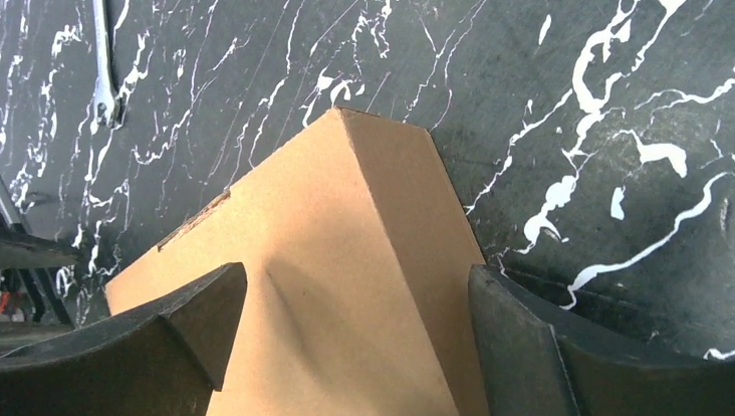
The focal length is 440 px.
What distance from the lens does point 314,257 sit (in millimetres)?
146

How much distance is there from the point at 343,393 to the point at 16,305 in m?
0.529

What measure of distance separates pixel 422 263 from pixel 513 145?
0.066m

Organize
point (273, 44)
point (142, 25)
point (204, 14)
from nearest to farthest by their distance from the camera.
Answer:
point (273, 44) < point (204, 14) < point (142, 25)

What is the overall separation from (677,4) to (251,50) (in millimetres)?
206

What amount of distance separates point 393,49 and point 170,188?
196mm

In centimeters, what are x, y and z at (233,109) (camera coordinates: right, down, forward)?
(-8.1, -6.0, 26.8)

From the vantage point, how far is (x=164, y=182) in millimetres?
315

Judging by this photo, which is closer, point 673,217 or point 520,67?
point 673,217

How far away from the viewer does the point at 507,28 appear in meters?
0.170

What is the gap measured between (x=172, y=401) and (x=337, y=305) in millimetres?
58

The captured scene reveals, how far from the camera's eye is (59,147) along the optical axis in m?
0.422

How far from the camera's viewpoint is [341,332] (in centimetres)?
14.1

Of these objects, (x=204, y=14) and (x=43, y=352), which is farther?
(x=204, y=14)

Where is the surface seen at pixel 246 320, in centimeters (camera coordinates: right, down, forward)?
(-4.7, 4.3, 16.8)

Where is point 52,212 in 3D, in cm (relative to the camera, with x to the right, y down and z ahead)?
(-31.4, 0.5, 43.7)

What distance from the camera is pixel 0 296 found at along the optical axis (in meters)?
0.508

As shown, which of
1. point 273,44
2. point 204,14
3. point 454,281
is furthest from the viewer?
point 204,14

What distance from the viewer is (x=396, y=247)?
0.130 metres

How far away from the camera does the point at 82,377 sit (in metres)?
0.067

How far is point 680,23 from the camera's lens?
5.42 inches

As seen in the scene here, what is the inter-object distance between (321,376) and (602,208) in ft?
0.375

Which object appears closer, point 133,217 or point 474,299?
point 474,299
